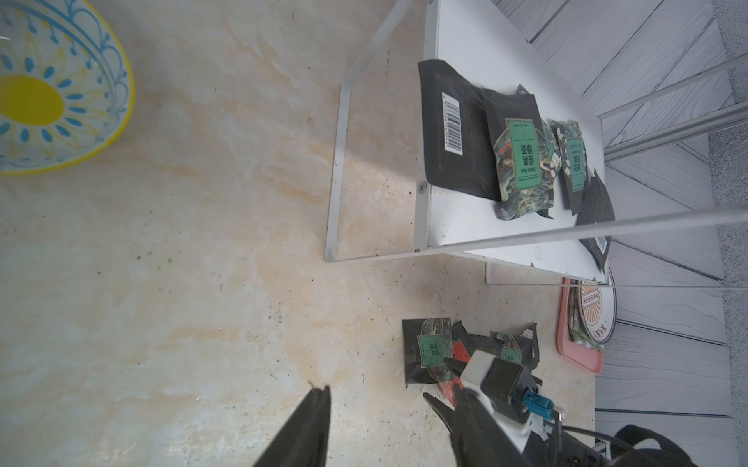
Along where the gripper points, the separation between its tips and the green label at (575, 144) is 9 in.
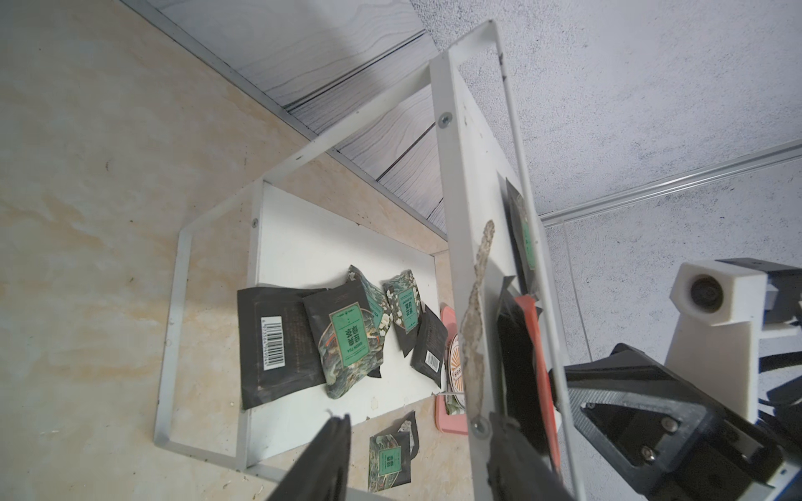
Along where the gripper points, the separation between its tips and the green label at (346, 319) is 6 in.
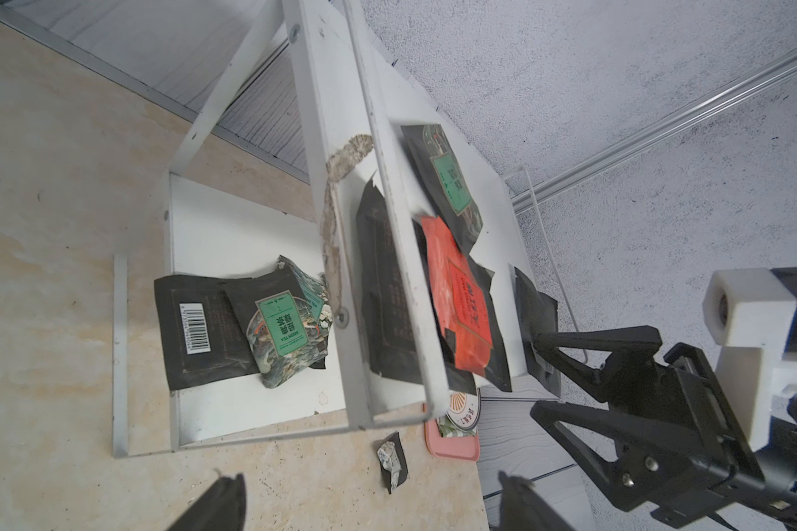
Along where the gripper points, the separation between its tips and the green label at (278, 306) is 8 in.
